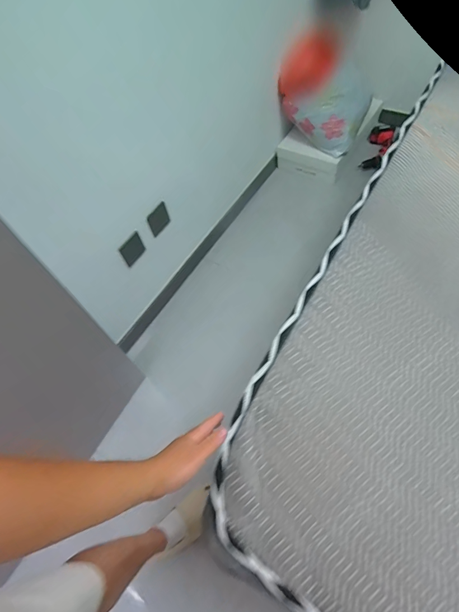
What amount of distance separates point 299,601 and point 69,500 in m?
0.33

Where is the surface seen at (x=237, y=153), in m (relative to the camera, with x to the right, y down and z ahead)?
(0.026, -0.498, 1.196)

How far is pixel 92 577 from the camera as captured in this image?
0.59m

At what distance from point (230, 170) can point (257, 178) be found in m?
0.32

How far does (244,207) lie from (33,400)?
1078 millimetres

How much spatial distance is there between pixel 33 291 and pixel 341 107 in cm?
124.5

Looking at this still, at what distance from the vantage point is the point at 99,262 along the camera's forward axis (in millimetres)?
1003

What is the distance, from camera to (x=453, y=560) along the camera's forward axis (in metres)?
0.59

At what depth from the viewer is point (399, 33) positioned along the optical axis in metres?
1.42

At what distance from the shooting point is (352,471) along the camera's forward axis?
64.6 cm

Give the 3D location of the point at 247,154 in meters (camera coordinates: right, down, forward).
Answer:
(0.062, -0.514, 1.238)

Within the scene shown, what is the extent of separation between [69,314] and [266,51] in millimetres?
770

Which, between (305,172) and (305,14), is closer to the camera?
(305,14)

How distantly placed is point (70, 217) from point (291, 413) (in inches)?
23.49

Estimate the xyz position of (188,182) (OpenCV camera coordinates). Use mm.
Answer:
(-123, -377, 1114)

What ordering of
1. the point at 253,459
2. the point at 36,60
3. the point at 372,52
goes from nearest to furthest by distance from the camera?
the point at 36,60 < the point at 253,459 < the point at 372,52

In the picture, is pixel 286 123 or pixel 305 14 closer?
pixel 305 14

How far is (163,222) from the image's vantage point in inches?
46.13

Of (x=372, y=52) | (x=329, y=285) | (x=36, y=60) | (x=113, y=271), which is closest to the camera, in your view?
(x=36, y=60)

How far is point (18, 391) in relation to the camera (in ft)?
2.63

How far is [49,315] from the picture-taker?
2.458 ft

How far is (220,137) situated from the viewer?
3.455 ft

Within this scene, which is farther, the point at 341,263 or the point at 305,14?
the point at 305,14
